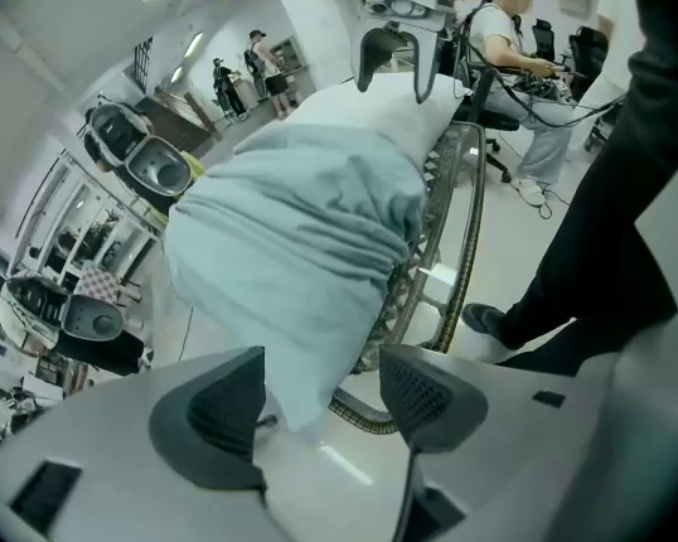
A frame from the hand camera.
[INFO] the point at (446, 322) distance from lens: 200 millimeters
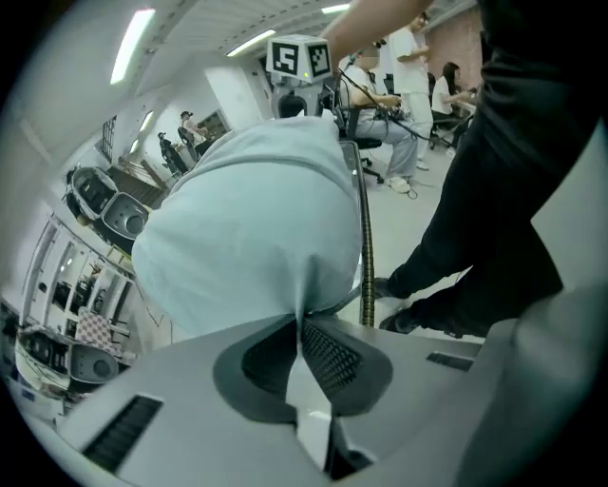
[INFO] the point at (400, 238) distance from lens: 896 millimeters
